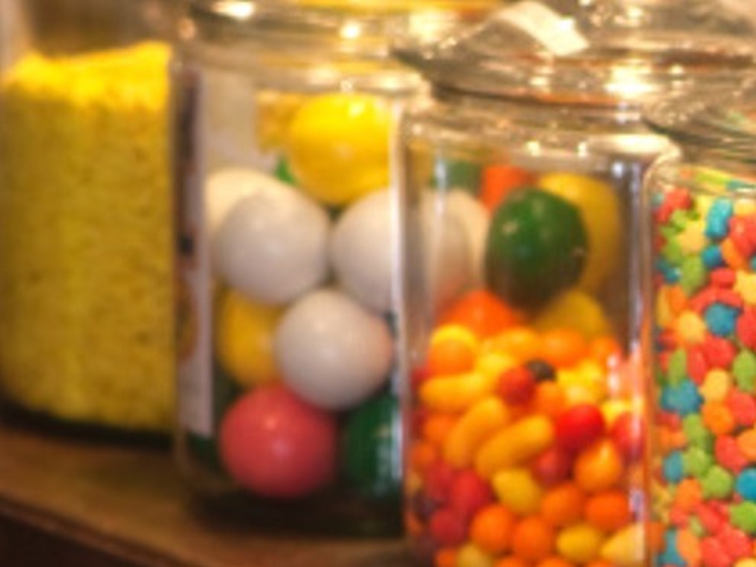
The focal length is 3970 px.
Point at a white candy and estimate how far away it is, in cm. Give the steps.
Pixel: (366, 250)
Opposite edges: (366, 195), (368, 307)
Apparent size = √((368 - 366)² + (307 - 195)²) = 112 px
Actual size ≈ 2.5 cm
Distance from the camera = focal length × actual size / apparent size = 3970 × 2.5 / 112 = 88.6 cm
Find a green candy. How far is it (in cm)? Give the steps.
Pixel: (534, 247)
Opposite edges: (520, 307), (549, 192)
Apparent size = √((549 - 520)² + (307 - 192)²) = 119 px
Actual size ≈ 2.5 cm
Distance from the camera = focal length × actual size / apparent size = 3970 × 2.5 / 119 = 83.4 cm
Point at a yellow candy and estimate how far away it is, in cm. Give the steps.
Pixel: (592, 221)
Opposite edges: (575, 174), (610, 273)
Apparent size = √((610 - 575)² + (273 - 174)²) = 105 px
Actual size ≈ 2.2 cm
Distance from the camera = focal length × actual size / apparent size = 3970 × 2.2 / 105 = 83.2 cm
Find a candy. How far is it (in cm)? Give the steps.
Pixel: (273, 244)
Opposite edges: (227, 282), (317, 206)
Apparent size = √((317 - 227)² + (282 - 206)²) = 118 px
Actual size ≈ 2.6 cm
Distance from the camera = focal length × actual size / apparent size = 3970 × 2.6 / 118 = 87.5 cm
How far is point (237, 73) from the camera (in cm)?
90.9
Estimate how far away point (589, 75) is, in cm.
82.7
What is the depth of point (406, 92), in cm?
89.5
